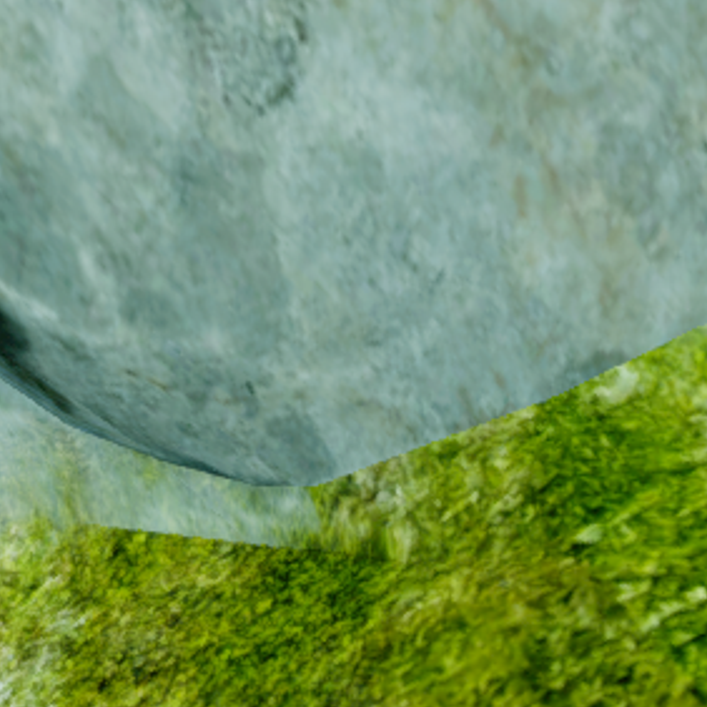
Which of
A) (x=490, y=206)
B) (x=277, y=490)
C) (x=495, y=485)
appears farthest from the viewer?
(x=277, y=490)

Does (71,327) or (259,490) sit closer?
(71,327)

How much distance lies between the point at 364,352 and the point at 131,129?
1.10 feet

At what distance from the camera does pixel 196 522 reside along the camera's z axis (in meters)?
1.03

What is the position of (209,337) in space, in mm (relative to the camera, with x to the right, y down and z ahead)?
(-157, -16, 839)

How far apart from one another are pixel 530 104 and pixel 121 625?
74 cm

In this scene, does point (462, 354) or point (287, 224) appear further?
point (462, 354)

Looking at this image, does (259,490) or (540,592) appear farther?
(259,490)

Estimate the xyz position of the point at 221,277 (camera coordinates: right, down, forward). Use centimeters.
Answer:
(-14, -8, 82)

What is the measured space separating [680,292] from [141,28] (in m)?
0.61

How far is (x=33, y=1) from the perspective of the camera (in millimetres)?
747

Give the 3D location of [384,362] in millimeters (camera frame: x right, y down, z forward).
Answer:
(28, 12, 892)

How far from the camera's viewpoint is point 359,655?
81cm

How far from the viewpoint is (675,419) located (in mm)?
889

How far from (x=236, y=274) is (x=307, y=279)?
0.24 ft

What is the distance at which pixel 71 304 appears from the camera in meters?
0.81

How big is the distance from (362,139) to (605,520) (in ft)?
1.45

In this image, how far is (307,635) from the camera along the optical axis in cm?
85

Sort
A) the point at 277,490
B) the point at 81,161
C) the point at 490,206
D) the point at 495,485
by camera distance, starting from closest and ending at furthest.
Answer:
the point at 81,161, the point at 490,206, the point at 495,485, the point at 277,490

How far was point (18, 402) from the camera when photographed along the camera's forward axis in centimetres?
109

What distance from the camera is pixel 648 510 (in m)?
0.82

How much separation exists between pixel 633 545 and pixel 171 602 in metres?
0.52

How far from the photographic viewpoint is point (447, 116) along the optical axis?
0.81m
